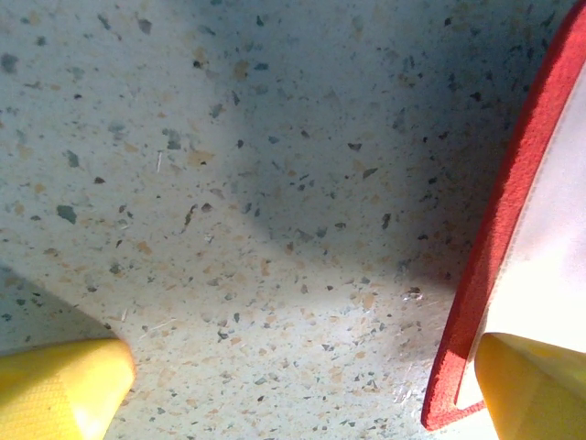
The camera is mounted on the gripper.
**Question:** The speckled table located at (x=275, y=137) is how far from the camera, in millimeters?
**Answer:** ~77 mm

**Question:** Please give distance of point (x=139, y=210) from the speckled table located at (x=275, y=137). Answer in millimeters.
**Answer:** ~33 mm

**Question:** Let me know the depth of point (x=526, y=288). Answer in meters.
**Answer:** ~0.094 m

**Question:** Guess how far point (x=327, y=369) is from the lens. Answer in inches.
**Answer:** ~4.3 in

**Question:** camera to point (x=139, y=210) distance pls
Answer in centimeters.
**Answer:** ~7.7 cm

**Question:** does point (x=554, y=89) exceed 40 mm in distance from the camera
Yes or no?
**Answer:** Yes

